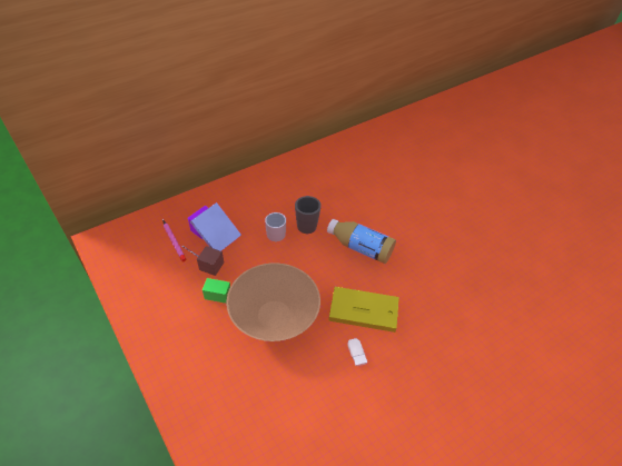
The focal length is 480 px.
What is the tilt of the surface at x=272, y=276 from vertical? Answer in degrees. about 43°
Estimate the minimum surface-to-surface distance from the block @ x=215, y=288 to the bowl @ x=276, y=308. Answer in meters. about 0.021 m
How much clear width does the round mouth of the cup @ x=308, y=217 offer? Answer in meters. about 0.045 m
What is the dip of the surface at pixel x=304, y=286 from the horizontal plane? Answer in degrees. about 49°
